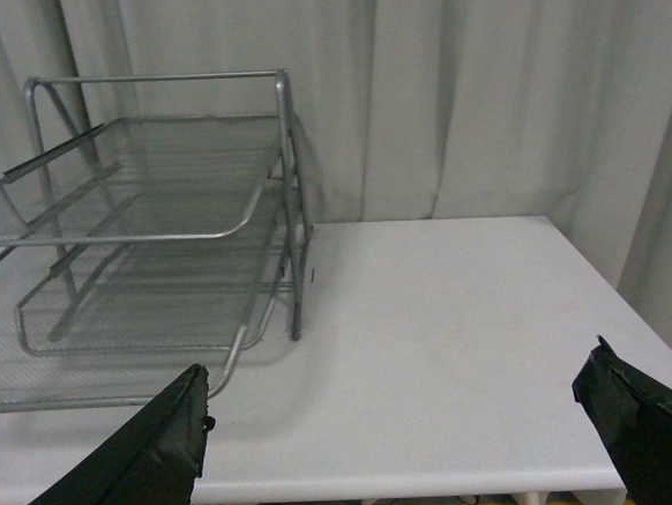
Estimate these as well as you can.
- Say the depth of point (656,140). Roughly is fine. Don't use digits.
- sixty-one centimetres
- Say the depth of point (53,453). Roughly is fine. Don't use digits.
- thirty-nine centimetres
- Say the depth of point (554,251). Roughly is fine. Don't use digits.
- sixty-five centimetres
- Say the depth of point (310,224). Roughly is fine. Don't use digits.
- seventy-four centimetres
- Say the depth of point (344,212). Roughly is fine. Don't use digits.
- seventy-four centimetres
